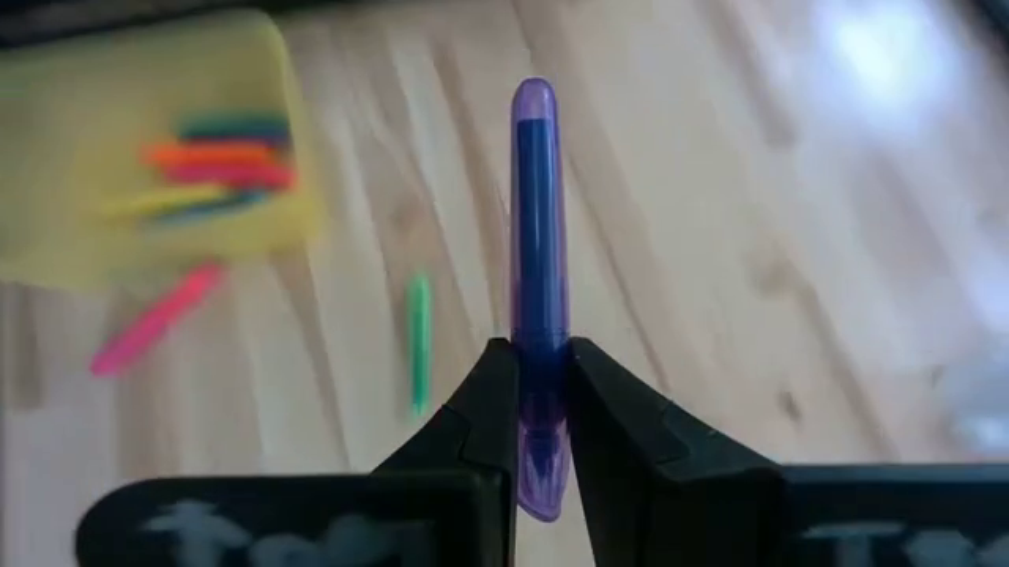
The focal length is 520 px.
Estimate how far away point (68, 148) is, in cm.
33.9
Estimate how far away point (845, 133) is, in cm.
36.9
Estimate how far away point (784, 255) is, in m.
0.34
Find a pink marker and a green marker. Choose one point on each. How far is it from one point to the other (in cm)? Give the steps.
Pink marker: at (155, 320), depth ≈ 31.6 cm
Green marker: at (418, 342), depth ≈ 31.4 cm
Difference across the image ≈ 16.4 cm
Depth difference = 31.6 − 31.4 = 0.2 cm
Distance = √(difference across the image² + depth difference²) = √(16.4² + 0.2²) = 16.4 cm
